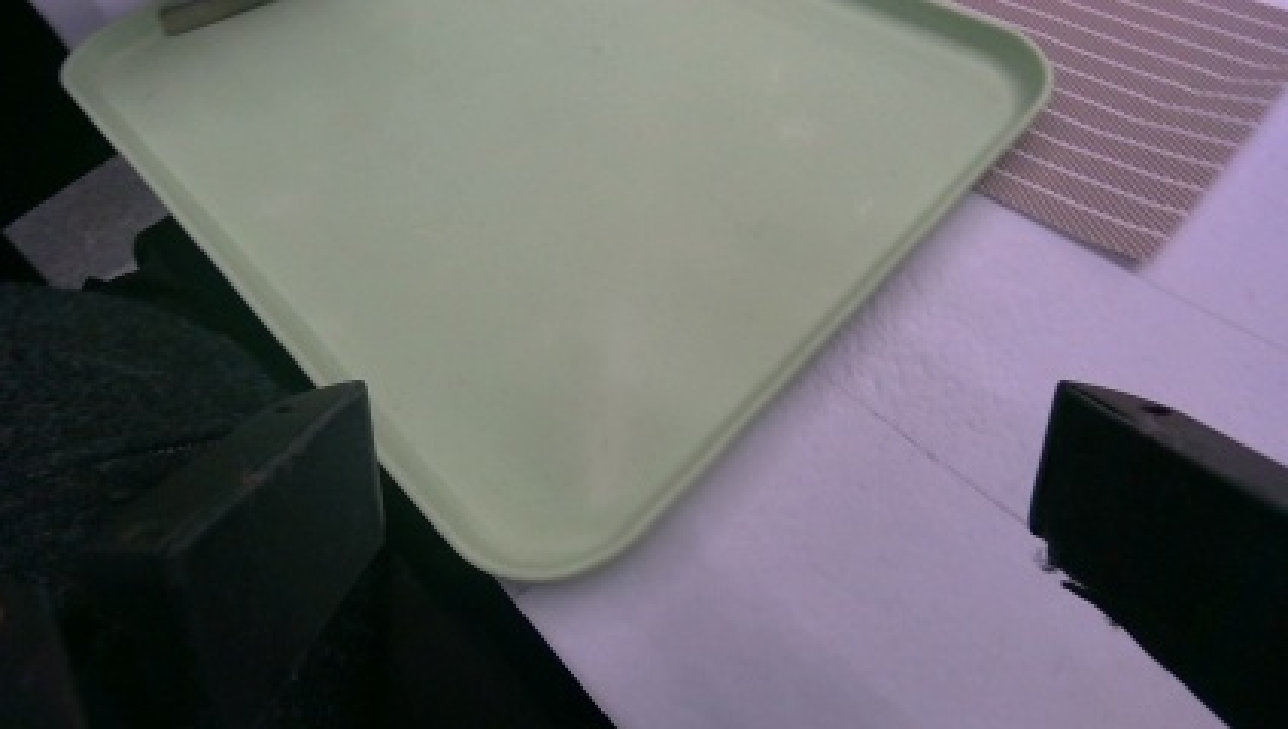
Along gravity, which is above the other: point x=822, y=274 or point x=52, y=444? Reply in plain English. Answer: Point x=52, y=444 is higher.
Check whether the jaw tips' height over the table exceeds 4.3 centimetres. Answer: Yes.
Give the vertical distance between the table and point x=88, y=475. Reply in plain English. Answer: Its height is 2.1 centimetres.
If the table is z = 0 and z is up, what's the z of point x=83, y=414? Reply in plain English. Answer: It's 2.0 centimetres up.
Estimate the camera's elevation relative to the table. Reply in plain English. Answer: It's 17.9 centimetres up.
